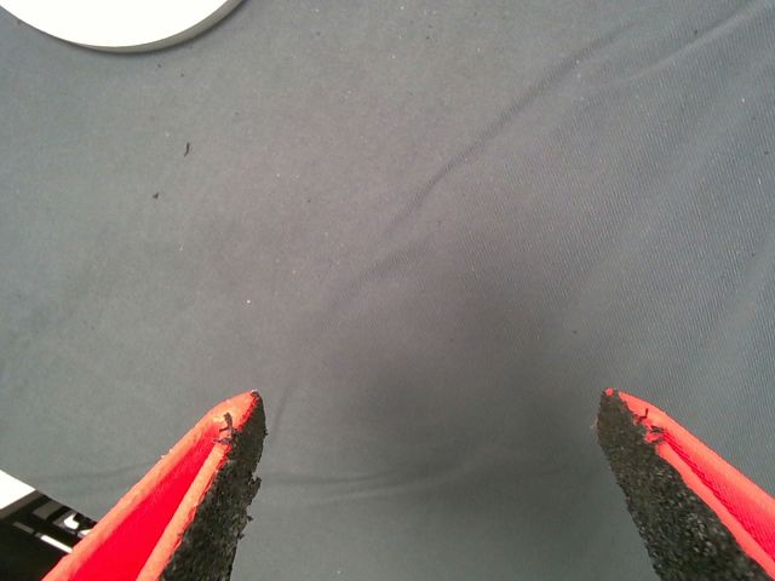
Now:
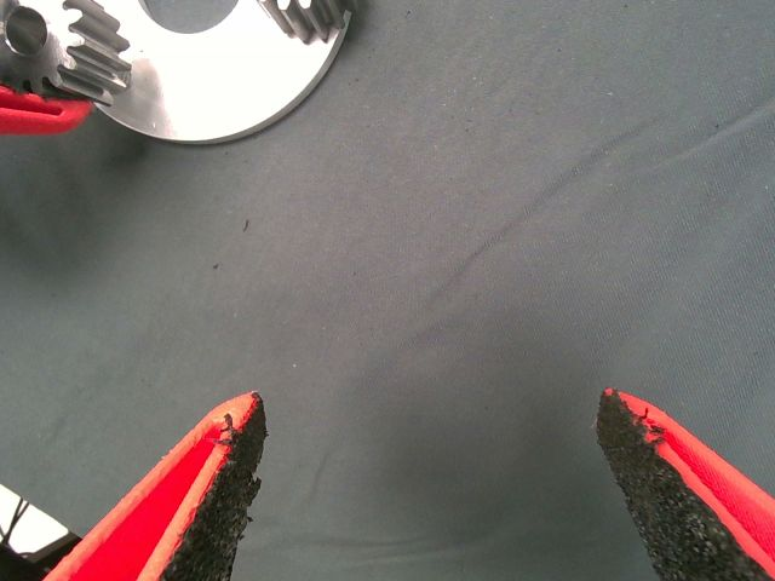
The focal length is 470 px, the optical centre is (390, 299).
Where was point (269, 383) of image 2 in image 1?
[222, 321]
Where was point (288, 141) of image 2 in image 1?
[229, 50]
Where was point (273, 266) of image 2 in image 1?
[219, 194]
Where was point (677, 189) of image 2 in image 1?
[651, 103]
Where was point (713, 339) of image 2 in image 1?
[681, 263]
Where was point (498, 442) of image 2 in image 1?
[463, 374]
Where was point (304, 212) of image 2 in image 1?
[251, 132]
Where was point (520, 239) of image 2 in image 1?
[485, 159]
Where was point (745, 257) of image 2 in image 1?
[717, 176]
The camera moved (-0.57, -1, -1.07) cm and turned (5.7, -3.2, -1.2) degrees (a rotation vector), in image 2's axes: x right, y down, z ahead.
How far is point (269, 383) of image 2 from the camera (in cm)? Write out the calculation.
Same point in image 1: (222, 321)
Lens distortion: small
Without the rotation = (222, 321) rotated by (-5.7, 3.2, 1.2) degrees = (249, 364)
Parallax in x = 249 − 269 = -20 px
Pixels from centre = 249 − 390 = -141 px
Depth = (focal length × move right − pixels from centre × move ahead) / parallax = (470 × (-0.57) − (-141) × (-1.07)) / (-20) = (-267.9 − 150.87) / (-20) = -418.77 / (-20) = 20.9 cm
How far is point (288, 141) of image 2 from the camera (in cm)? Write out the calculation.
Same point in image 1: (229, 50)
Lens distortion: small
Without the rotation = (229, 50) rotated by (-5.7, 3.2, 1.2) degrees = (269, 108)
Parallax in y = 108 − 141 = -33 px
Pixels from centre = 108 − 299 = -191 px
Depth = (focal length × move down − pixels from centre × move ahead) / parallax = (470 × (-1) − (-191) × (-1.07)) / (-33) = (-470 − 204.37) / (-33) = -674.37 / (-33) = 20.4 cm
